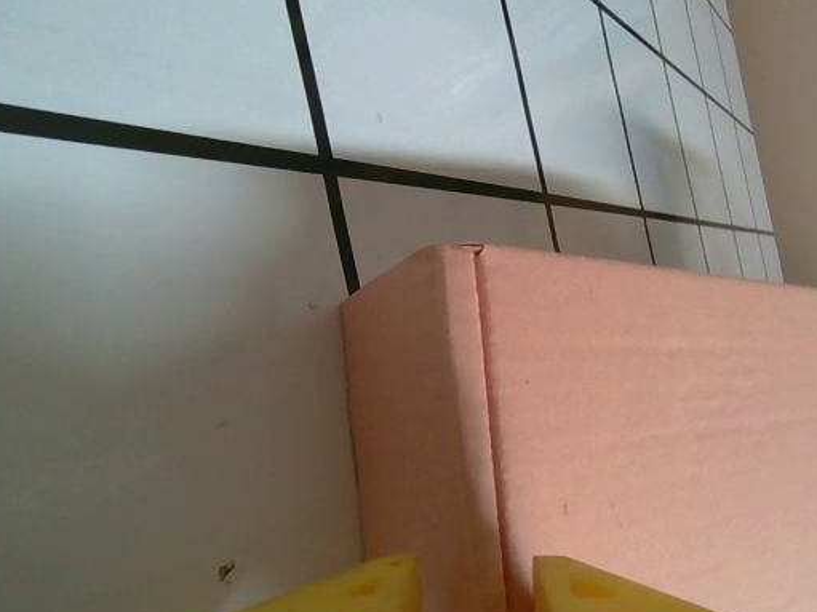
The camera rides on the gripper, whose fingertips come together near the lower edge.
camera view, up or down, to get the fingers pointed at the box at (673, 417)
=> up
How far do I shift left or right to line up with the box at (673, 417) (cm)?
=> right 3.7 cm
